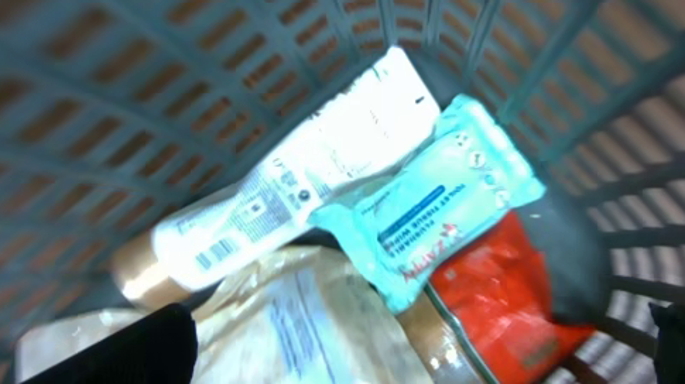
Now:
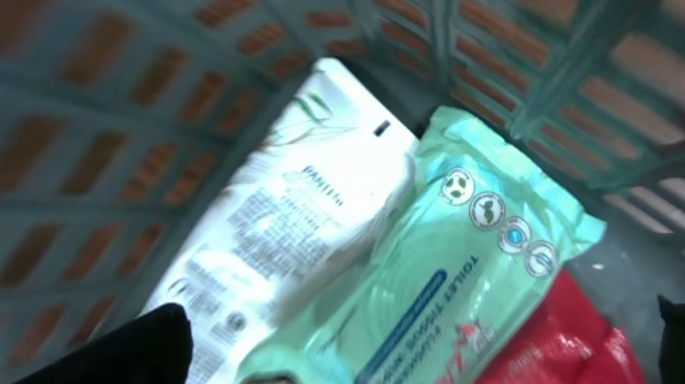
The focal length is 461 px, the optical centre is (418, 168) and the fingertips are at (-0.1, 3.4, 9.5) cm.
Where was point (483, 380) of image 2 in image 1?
[451, 261]
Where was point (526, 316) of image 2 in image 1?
[485, 229]
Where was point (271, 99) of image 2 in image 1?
[355, 64]
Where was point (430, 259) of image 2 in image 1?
[437, 177]
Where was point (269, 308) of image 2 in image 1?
[325, 191]
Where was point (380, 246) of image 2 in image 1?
[408, 163]
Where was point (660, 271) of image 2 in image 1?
[574, 227]
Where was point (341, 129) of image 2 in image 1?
[395, 92]
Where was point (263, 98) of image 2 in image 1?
[350, 62]
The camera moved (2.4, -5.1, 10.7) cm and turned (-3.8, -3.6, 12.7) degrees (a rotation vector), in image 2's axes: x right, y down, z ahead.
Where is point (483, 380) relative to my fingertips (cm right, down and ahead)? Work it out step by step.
Same point in image 1: (451, 261)
Lens distortion: small
With the camera's turn undone = (451, 261) rotated by (3.8, 3.6, -12.7) degrees = (496, 218)
Parallax in y = 218 - 380 = -162 px
Pixels from centre = 218 - 168 = 50 px
Depth = (focal length * move down - pixels from centre * move ahead) / parallax = (461 * (-5.1) - 50 * 10.7) / (-162) = (-2351.1 - 535) / (-162) = -2886.1 / (-162) = 17.8 cm
Right of the camera = (x - centre x) * depth / focal length = (483 - 418) * 17.8 / 461 = 2.5 cm
Down from the camera = (y - centre y) * depth / focal length = (380 - 168) * 17.8 / 461 = 8.2 cm
Offset = (right, down, depth) - fingertips = (2.5, 8.2, 17.8) - (-0.1, 3.4, 9.5) = (2.6, 4.8, 8.3) cm
Would the fingertips close on that exact spot? no
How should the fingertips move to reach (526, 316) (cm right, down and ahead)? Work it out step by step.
Same point in image 1: (485, 229)
Lens distortion: small
With the camera's turn undone = (485, 229) rotated by (3.8, 3.6, -12.7) degrees = (523, 179)
Parallax in y = 179 - 316 = -137 px
Pixels from centre = 179 - 168 = 11 px
Depth = (focal length * move down - pixels from centre * move ahead) / parallax = (461 * (-5.1) - 11 * 10.7) / (-137) = (-2351.1 - 117.7) / (-137) = -2468.8 / (-137) = 18.0 cm
Right of the camera = (x - centre x) * depth / focal length = (526 - 418) * 18.0 / 461 = 4.2 cm
Down from the camera = (y - centre y) * depth / focal length = (316 - 168) * 18.0 / 461 = 5.8 cm
Offset = (right, down, depth) - fingertips = (4.2, 5.8, 18.0) - (-0.1, 3.4, 9.5) = (4.3, 2.4, 8.5) cm
Would the fingertips close on that exact spot? no
